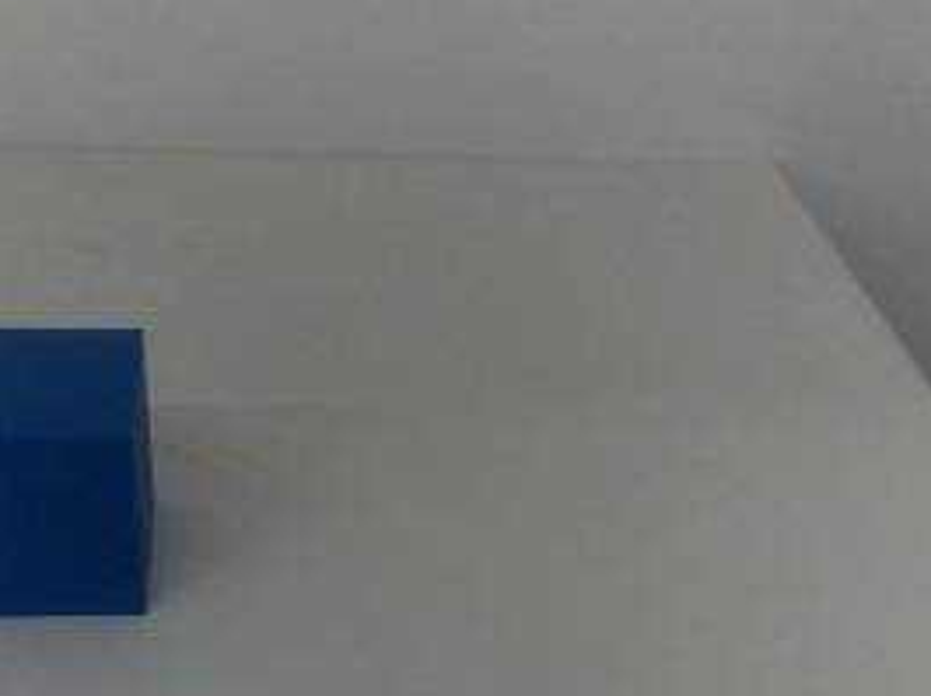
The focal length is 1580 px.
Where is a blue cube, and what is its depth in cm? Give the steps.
Pixel: (26, 407)
Opposite edges: (23, 328), (29, 615)
Span in the image = sqrt((29 - 23)^2 + (615 - 328)^2) = 287 px
True span: about 7.1 cm
Depth = focal length * true span / span in the image = 1580 * 7.1 / 287 = 39.1 cm
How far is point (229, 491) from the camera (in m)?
0.436
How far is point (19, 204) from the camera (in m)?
0.590
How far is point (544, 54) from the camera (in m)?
0.627
